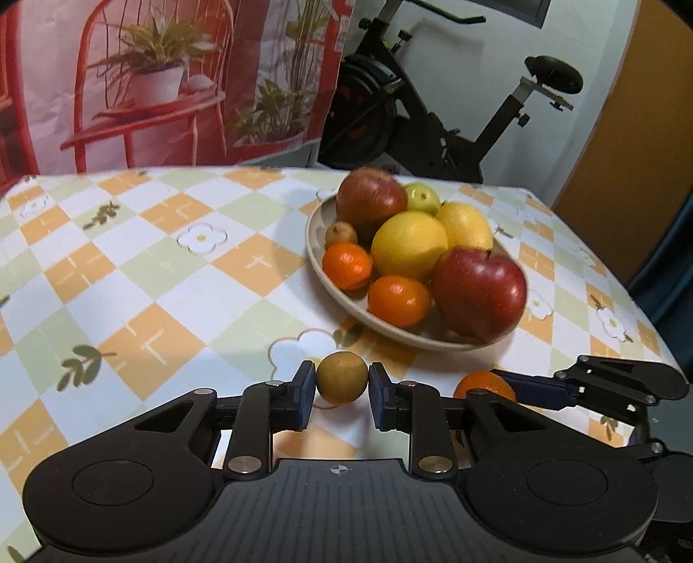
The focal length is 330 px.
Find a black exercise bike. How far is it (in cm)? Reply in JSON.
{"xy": [364, 126], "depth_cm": 118.5}
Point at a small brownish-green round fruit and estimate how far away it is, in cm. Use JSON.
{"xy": [342, 372], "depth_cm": 14.7}
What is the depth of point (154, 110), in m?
0.576
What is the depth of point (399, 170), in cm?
137.7
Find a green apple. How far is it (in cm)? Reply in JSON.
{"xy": [424, 200], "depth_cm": 29.1}
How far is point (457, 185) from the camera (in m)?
0.455
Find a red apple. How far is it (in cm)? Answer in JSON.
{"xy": [477, 288], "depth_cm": 18.1}
